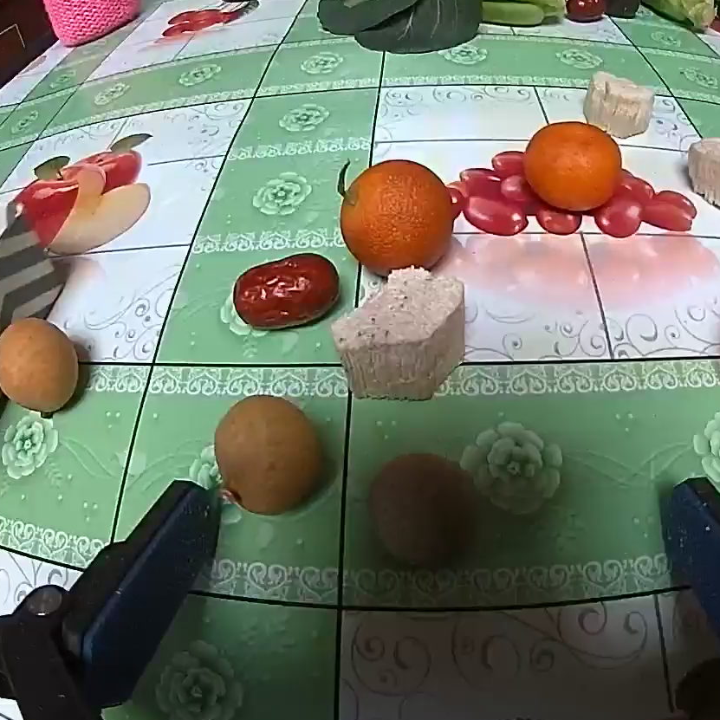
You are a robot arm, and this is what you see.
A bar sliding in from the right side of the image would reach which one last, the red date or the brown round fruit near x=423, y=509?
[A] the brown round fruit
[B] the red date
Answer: B
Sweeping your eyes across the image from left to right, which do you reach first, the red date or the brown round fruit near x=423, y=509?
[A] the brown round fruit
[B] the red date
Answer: B
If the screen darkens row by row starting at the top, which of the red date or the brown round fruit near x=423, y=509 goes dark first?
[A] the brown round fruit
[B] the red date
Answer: B
